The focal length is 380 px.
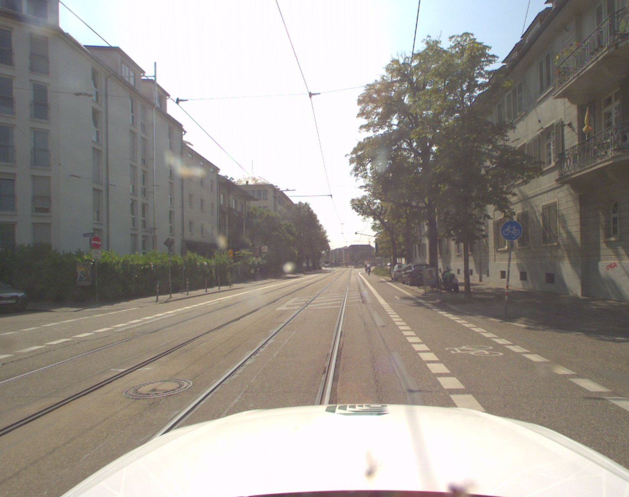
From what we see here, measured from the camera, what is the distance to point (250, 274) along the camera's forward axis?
137 ft

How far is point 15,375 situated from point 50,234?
815 inches

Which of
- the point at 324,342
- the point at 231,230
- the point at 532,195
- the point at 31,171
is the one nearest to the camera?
the point at 324,342

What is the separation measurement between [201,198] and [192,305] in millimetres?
30754

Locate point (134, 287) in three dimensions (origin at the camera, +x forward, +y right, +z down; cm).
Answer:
(2034, -907, 200)

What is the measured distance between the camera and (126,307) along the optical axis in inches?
666

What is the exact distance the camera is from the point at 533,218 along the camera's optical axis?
1710 cm

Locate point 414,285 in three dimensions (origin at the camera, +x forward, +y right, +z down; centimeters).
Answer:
(2546, 703, 252)

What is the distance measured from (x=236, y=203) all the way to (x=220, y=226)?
7653 millimetres

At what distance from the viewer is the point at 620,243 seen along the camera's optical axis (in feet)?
38.0

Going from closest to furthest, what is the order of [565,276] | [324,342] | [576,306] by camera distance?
[324,342] < [576,306] < [565,276]

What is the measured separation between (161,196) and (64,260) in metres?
17.5

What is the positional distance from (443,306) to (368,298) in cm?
353

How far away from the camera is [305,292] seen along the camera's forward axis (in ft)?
70.2

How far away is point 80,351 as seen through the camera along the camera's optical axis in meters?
7.80

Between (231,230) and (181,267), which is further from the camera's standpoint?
(231,230)

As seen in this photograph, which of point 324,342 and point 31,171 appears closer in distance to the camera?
point 324,342

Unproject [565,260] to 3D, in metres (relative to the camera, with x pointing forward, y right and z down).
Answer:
(14.39, 10.22, 0.47)

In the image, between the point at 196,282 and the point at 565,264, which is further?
the point at 196,282

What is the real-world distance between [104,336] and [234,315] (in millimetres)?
3889

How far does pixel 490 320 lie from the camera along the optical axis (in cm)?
1024

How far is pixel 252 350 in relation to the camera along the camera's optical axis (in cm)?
709

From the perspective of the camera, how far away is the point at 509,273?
1982cm
